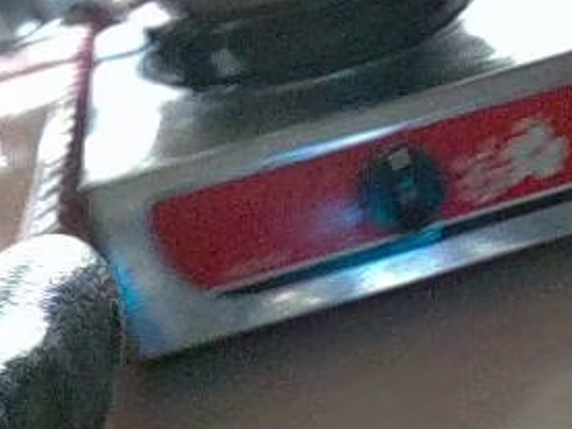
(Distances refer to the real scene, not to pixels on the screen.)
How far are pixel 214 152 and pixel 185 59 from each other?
98mm

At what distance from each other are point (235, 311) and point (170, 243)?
4.2 centimetres

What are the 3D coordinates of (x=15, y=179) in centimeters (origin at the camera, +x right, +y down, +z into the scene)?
(-12.6, -1.6, 40.3)

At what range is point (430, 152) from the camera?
0.376 metres

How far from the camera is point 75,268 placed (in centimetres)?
9.5

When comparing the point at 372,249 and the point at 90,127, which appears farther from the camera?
the point at 90,127

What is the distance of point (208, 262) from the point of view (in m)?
0.381

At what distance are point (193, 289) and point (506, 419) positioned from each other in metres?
0.148

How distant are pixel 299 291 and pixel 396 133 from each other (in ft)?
0.271

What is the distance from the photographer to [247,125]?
0.400 metres

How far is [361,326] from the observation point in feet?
1.328

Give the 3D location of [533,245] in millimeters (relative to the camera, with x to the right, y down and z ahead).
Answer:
(113, 14, 381)

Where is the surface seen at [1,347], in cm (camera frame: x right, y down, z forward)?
(-2.5, 1.2, 7.6)

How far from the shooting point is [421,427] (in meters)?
0.339

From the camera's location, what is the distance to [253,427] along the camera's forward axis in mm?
363

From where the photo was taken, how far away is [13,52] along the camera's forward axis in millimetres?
647

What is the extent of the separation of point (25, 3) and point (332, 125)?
0.395 m

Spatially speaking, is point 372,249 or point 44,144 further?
point 44,144

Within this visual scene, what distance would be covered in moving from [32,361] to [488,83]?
336 millimetres

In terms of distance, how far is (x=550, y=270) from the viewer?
404 mm

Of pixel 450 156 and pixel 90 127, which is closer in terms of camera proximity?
pixel 450 156
